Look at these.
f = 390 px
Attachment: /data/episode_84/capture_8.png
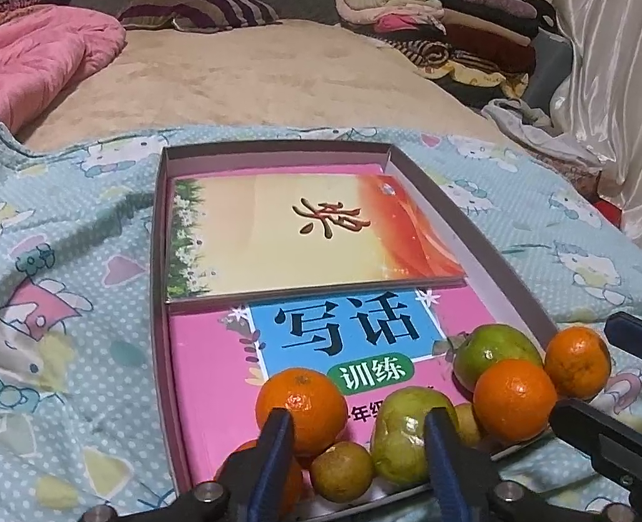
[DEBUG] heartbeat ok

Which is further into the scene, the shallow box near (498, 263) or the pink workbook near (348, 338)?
the shallow box
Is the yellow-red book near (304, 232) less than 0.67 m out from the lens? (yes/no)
yes
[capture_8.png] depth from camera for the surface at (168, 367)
~0.175 m
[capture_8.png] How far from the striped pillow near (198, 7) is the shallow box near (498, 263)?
~1.355 m
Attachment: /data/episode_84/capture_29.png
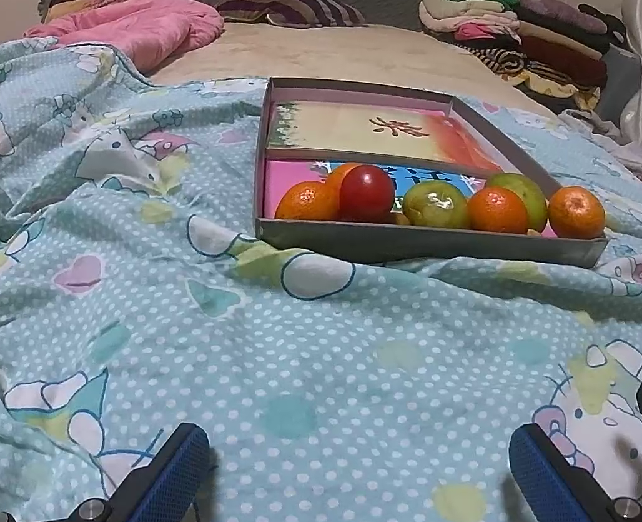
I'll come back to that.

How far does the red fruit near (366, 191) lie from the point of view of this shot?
~0.185 m
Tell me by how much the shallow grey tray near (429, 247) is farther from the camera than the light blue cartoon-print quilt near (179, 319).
~0.039 m
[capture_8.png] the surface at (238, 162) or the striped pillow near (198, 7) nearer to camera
the surface at (238, 162)
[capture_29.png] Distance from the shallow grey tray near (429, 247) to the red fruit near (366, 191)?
~0.043 m
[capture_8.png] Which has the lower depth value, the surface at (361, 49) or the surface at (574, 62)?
the surface at (361, 49)
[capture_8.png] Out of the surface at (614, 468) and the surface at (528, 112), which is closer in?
the surface at (614, 468)
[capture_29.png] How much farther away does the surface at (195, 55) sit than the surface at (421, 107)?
~0.289 m
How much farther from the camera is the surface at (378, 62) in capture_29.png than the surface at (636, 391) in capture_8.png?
0.547 m
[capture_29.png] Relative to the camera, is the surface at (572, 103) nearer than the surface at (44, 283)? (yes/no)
no
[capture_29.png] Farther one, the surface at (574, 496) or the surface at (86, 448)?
the surface at (86, 448)
